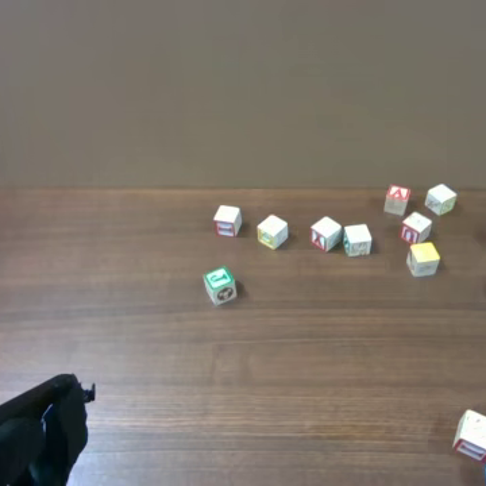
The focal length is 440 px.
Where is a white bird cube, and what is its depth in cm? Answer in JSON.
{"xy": [477, 429], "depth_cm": 39.9}
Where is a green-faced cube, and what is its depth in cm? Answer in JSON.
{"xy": [219, 278], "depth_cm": 52.7}
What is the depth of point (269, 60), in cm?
55.1
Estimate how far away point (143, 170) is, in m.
0.678
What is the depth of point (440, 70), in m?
0.556
